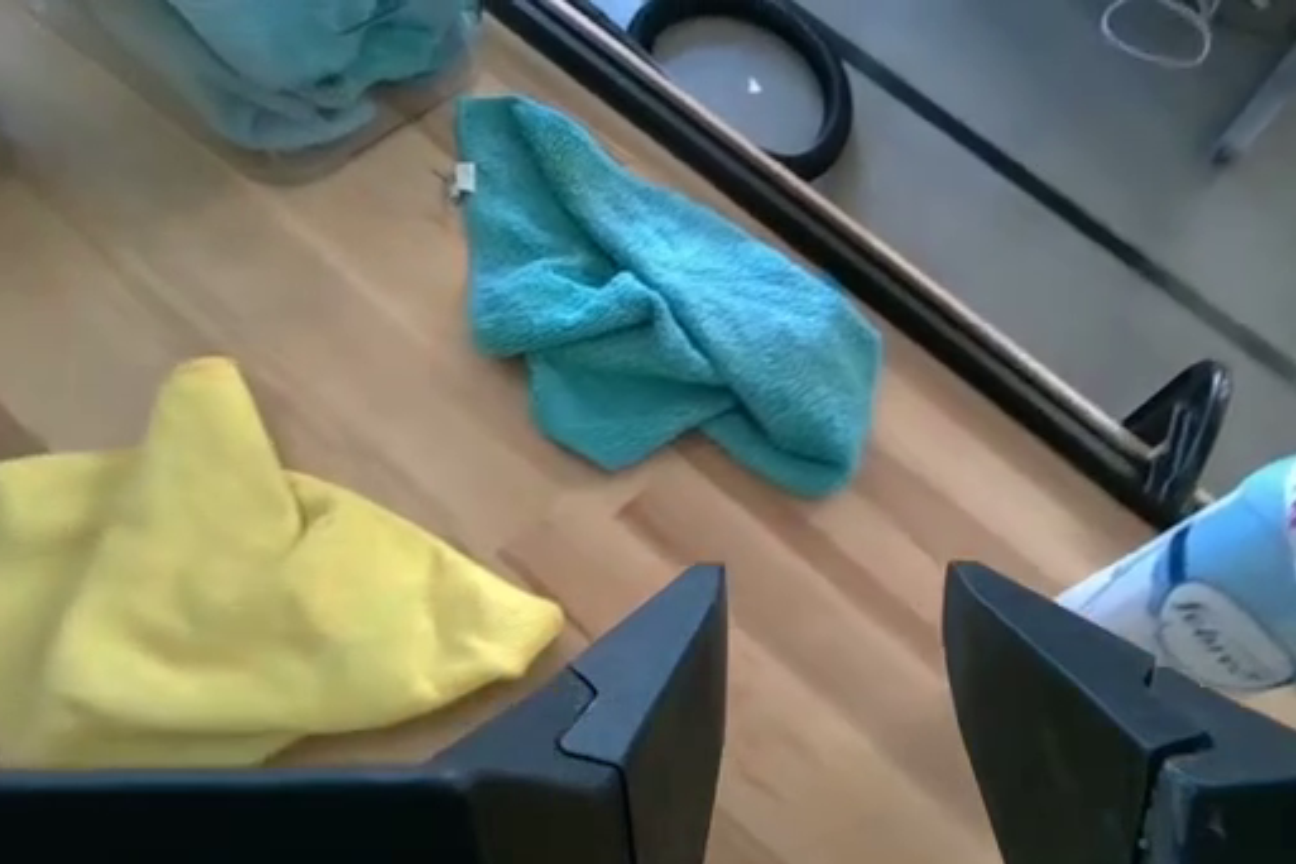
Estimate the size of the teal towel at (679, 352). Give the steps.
True span ≈ 23.7 cm
Edge pixels: (463, 217), (857, 464)
Span in the image = √((857 − 463)² + (464 − 217)²) = 465 px
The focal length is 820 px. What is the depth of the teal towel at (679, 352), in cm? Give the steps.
Distance from the camera = focal length × true span ÷ span in the image = 820 × 23.7 ÷ 465 = 41.8 cm
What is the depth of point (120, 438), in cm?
33.2
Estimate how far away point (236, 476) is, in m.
0.31
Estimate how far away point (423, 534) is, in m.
0.33
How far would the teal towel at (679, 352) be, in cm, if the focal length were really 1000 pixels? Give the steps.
Distance from the camera = focal length × true span ÷ span in the image = 1000 × 23.7 ÷ 465 = 51.0 cm
